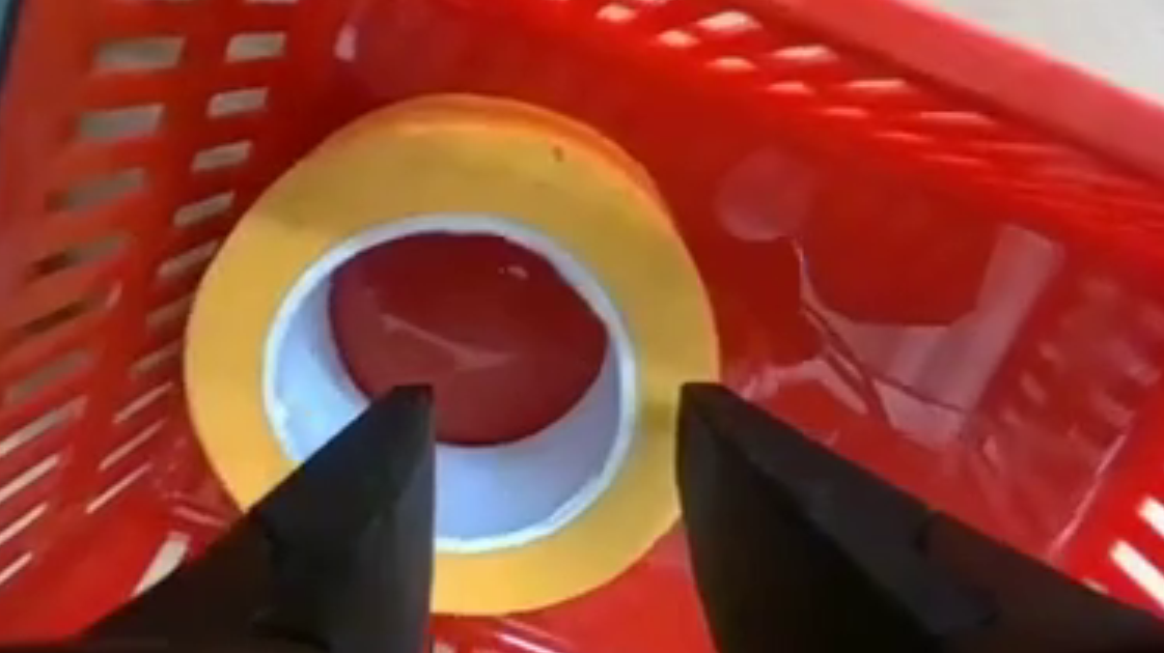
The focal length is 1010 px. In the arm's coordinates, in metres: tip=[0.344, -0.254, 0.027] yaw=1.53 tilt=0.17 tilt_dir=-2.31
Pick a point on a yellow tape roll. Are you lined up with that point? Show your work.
Yellow tape roll: at (455, 346)
Spot straight below the gripper: (573, 337)
Offset right in the picture ≈ -0.016 m
Offset up in the picture ≈ -0.002 m
Picture right, in the arm's axes = (cos(yaw), sin(yaw)) = (cos(1.53), sin(1.53)) = (0.041, 0.999)
Picture up, in the arm's axes = (-sin(yaw), cos(yaw)) = (-0.999, 0.041)
Move = offset right * picture right + offset up * picture up = -0.016 * (0.041, 0.999) + (-0.002) * (-0.999, 0.041) = (0.001, -0.016) m
Target = tip + move = (0.344, -0.254) + (0.001, -0.016) = (0.345, -0.270) m
Length of the move = sqrt(0.001^2 + (-0.016)^2) = 0.016 m
Lined up (within 0.02 m)? 0.016 < 0.02, so yes
